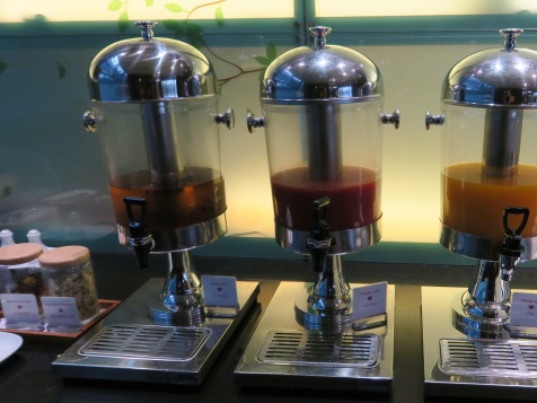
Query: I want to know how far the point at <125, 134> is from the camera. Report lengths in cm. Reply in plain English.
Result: Depth: 113.3 centimeters.
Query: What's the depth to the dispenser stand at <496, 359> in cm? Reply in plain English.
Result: 101.0 centimeters or so.
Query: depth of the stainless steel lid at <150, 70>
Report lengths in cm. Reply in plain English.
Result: The camera is 97.4 centimeters from the stainless steel lid at <150, 70>.
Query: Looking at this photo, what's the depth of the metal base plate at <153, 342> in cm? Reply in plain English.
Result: It's about 106.2 centimeters away.
